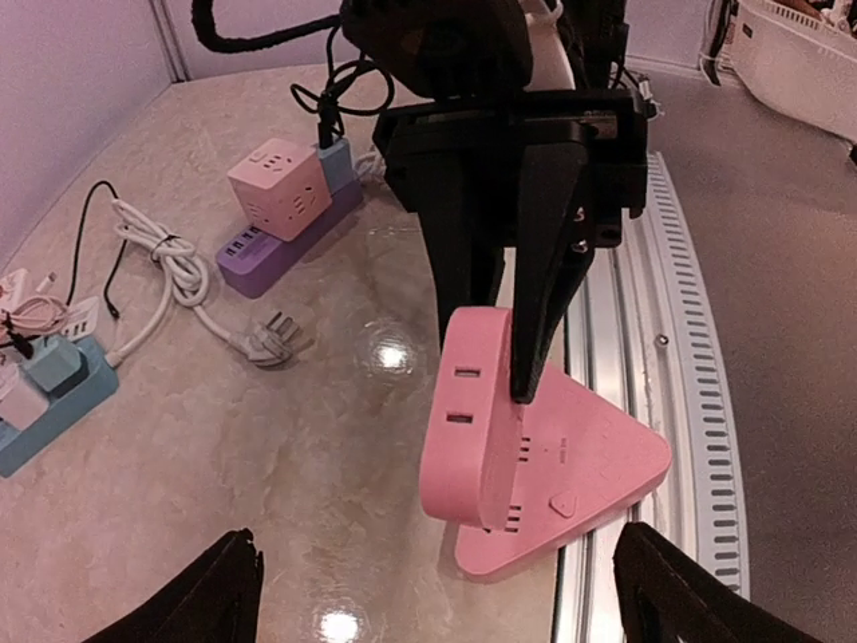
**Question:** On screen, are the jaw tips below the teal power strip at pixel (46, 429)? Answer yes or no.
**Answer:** Yes.

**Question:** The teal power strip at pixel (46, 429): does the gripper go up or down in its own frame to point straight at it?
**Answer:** It's down.

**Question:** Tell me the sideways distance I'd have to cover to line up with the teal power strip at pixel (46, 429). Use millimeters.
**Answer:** 324 millimeters left, roughly.

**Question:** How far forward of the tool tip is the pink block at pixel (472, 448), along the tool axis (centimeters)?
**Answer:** Roughly 3 centimeters.

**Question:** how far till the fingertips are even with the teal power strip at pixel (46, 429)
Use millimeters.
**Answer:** Looks like 170 millimeters.

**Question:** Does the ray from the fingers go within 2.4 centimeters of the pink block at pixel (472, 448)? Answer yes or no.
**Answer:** yes

